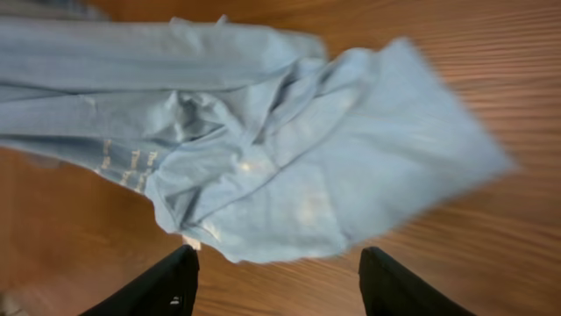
how much to nudge the hand left or right for the cloth at column 287, row 149
Answer in metres. Number only. Positive means right. 0.010
how far forward along the tool axis is the cloth at column 287, row 149 relative to the finger tips
Answer in metres. Number only. 0.251
